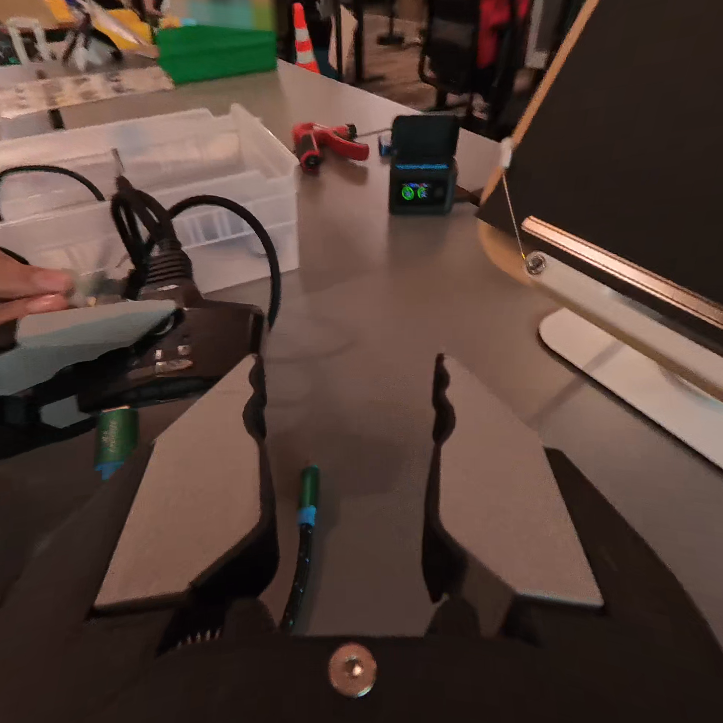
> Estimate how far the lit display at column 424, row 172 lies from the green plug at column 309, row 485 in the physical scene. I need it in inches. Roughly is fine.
about 15 in
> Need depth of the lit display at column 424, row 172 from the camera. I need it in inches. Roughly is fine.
about 18 in
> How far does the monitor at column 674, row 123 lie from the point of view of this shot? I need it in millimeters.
about 211 mm
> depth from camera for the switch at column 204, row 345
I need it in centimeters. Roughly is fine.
about 19 cm
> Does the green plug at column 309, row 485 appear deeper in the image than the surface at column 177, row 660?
yes
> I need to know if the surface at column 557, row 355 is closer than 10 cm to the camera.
no
